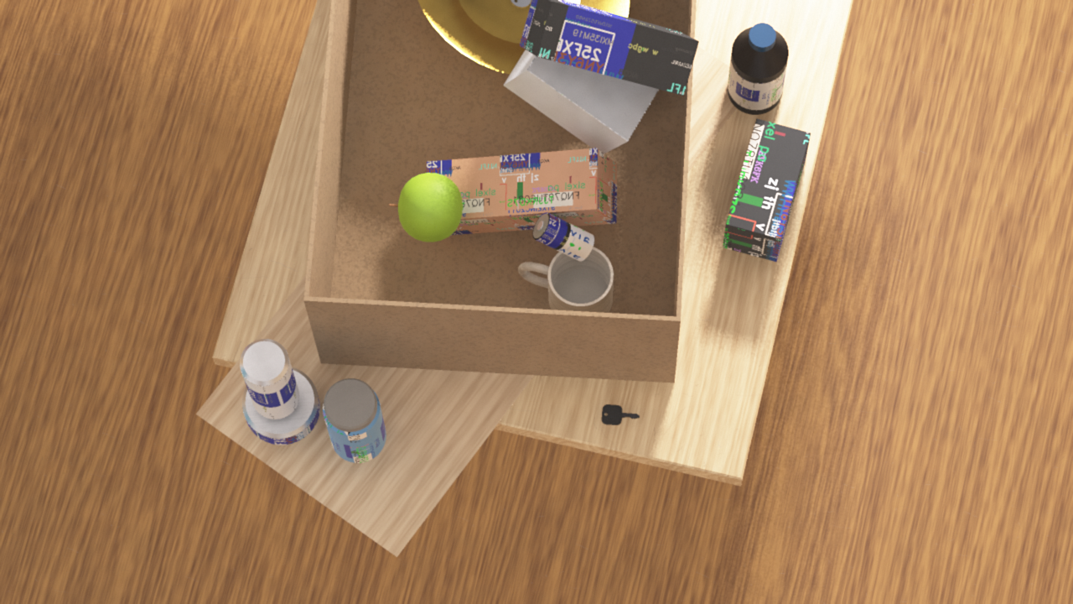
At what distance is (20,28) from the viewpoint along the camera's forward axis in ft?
14.609

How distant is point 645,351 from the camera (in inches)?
128.75

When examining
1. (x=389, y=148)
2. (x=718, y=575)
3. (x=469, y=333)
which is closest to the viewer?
(x=469, y=333)

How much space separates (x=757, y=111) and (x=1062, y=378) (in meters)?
0.983

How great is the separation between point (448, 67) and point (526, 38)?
0.259 meters

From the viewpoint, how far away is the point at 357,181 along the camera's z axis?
3454 mm

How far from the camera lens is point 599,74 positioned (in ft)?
10.835

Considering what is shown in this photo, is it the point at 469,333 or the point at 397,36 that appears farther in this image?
the point at 397,36

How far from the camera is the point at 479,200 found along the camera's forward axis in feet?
10.991

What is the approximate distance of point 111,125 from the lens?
14.439ft

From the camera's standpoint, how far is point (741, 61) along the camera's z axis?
11.064 feet

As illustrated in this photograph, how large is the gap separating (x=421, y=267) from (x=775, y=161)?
16.56 inches

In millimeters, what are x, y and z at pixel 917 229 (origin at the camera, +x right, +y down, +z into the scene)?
(551, -105, 4330)

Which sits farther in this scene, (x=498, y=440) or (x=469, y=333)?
(x=498, y=440)

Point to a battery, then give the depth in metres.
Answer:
[563, 236], 3.296 metres

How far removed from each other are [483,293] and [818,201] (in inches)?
41.64

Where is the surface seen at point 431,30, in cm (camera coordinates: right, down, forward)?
(-12.3, -31.8, 351.4)

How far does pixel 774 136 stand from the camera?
3386mm
